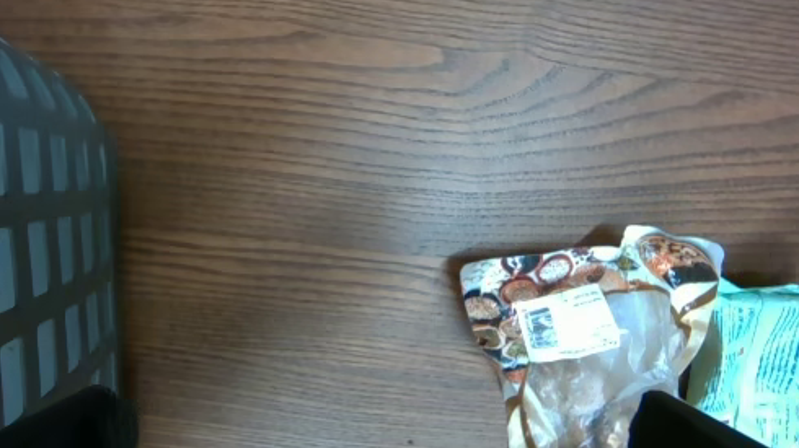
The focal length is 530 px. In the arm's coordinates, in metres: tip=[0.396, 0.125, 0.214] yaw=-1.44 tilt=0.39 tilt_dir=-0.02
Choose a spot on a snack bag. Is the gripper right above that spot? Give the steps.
Snack bag: pixel (757, 359)
Going straight down, the gripper lands at: (355, 256)
Gap right in the picture ≈ 0.233 m
Gap up in the picture ≈ -0.057 m
Picture right, in the arm's axes = (cos(yaw), sin(yaw)) = (cos(-1.44), sin(-1.44)) = (0.130, -0.991)
Picture up, in the arm's axes = (-sin(yaw), cos(yaw)) = (0.991, 0.130)
Move = gap right × picture right + gap up × picture up = 0.233 × (0.130, -0.991) + (-0.057) × (0.991, 0.130) = (-0.026, -0.238) m
New position = tip + move = (0.396, 0.125) + (-0.026, -0.238) = (0.370, -0.113) m
Distance to move = √((-0.026)² + (-0.238)²) = 0.239 m
Lined up (within 0.02 m)? 0.239 ≥ 0.02, so no
